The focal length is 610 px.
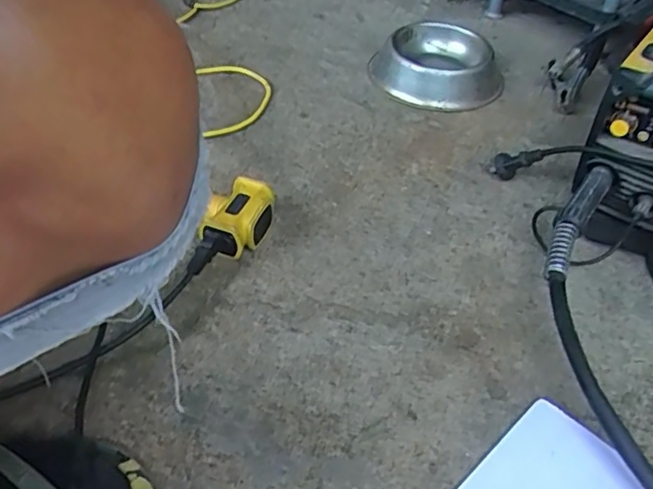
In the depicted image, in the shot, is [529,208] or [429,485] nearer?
[429,485]

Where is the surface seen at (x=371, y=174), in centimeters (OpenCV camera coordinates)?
(5.6, -8.6, 75.7)

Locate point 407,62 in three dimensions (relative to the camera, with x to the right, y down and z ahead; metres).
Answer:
(0.115, -0.258, 0.870)

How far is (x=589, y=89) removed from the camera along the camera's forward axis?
2.939 feet

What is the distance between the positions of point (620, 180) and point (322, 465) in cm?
45.6

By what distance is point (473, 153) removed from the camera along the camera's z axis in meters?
0.807

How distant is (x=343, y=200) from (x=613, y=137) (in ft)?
0.998

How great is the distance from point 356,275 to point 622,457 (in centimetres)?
28.7

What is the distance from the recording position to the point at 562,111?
87.7cm

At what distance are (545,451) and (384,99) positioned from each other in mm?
540

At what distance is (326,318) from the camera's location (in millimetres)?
594

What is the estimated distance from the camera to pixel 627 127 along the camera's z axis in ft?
2.119

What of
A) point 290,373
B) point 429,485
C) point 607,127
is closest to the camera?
point 429,485

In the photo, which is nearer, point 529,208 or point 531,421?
point 531,421

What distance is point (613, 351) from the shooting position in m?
0.588

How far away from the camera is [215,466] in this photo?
485mm

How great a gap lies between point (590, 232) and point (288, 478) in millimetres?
439

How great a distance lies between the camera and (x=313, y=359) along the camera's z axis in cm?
56.0

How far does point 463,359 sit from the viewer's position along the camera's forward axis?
567 mm

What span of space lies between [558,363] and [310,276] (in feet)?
0.828

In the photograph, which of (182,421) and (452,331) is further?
(452,331)

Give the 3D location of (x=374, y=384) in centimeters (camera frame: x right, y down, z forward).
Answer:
(4.2, 12.4, 54.4)

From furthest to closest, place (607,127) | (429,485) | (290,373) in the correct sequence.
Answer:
(607,127) > (290,373) > (429,485)
